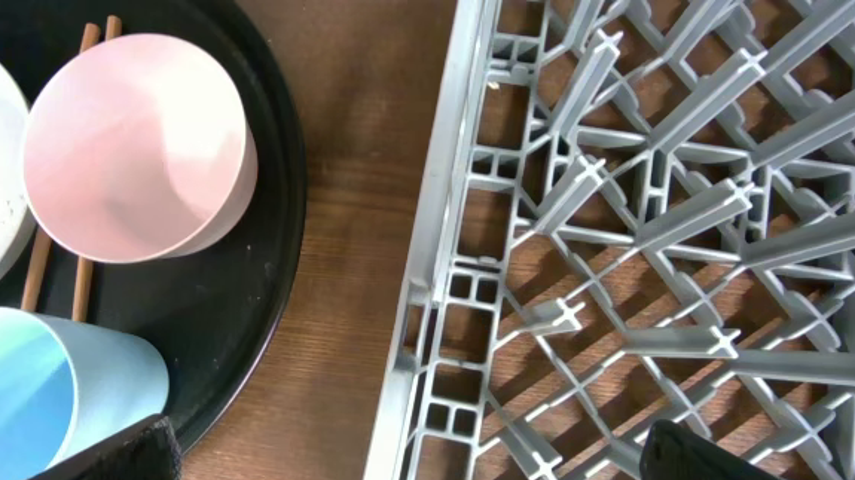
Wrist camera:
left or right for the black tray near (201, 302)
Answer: Left.
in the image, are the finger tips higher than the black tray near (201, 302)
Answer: No.
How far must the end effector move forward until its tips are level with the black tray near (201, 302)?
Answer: 17.1 centimeters.
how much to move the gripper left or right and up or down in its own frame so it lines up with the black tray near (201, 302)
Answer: Left 11.7 centimeters, then down 6.3 centimeters.
